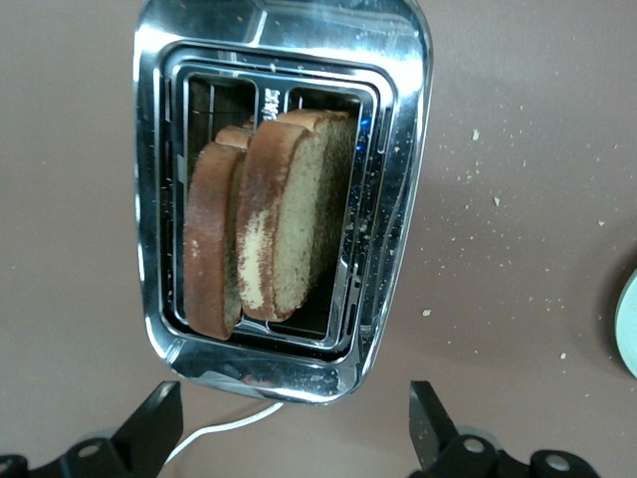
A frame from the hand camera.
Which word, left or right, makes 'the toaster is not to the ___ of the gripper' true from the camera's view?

Right.

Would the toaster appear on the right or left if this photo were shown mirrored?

Right.

